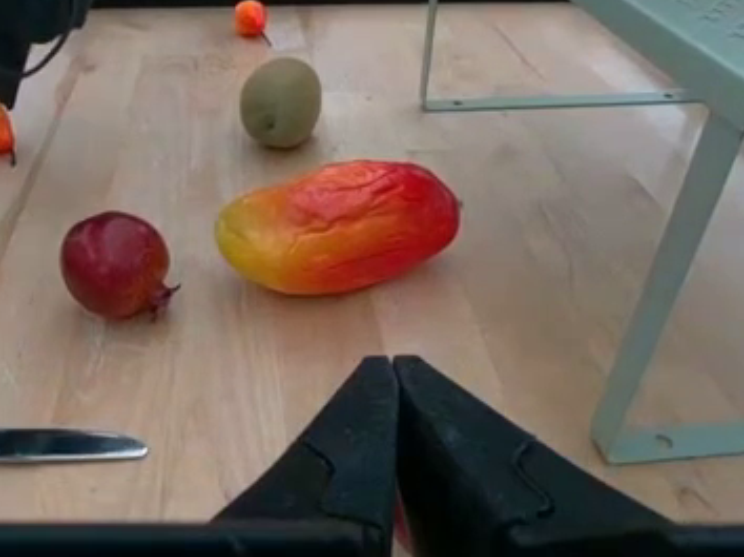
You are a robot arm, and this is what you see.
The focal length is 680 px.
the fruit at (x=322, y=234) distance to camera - 31.4cm
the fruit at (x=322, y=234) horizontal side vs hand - left
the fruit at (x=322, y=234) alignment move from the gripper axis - 1.2cm to the left, then 4.2cm down
